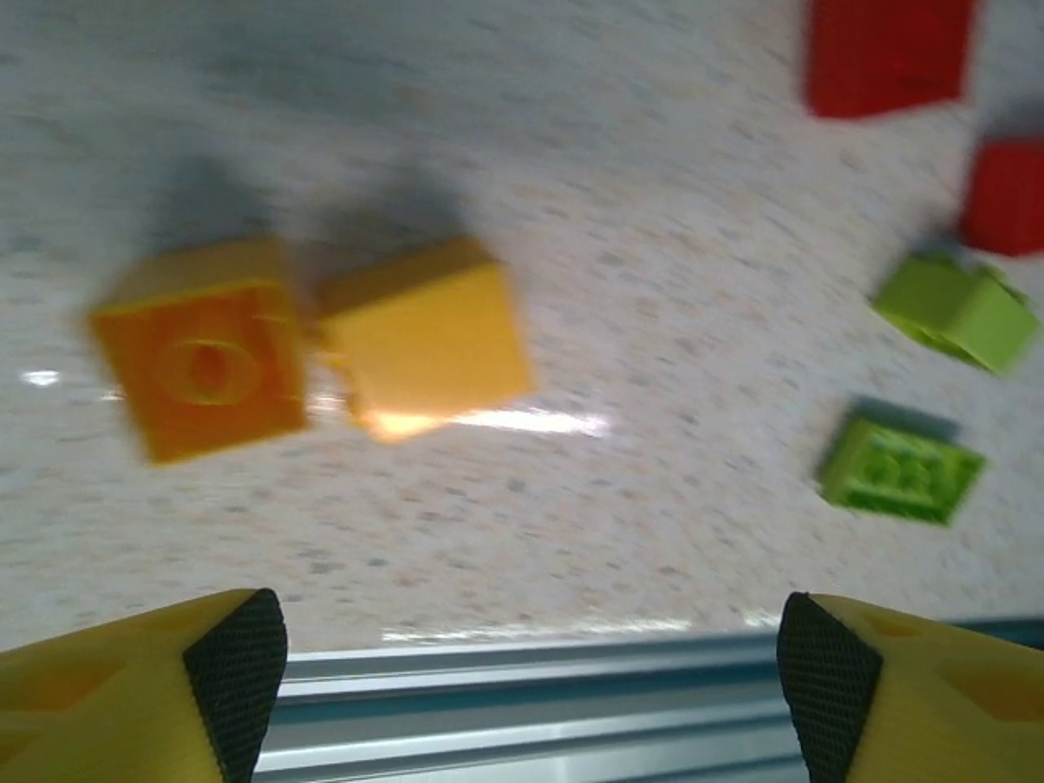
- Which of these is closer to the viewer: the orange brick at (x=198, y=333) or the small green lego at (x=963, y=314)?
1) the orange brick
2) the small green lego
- 1) the orange brick
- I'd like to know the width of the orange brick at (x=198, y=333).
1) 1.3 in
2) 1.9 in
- 1) 1.3 in
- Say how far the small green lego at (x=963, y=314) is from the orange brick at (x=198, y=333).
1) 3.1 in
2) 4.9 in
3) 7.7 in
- 3) 7.7 in
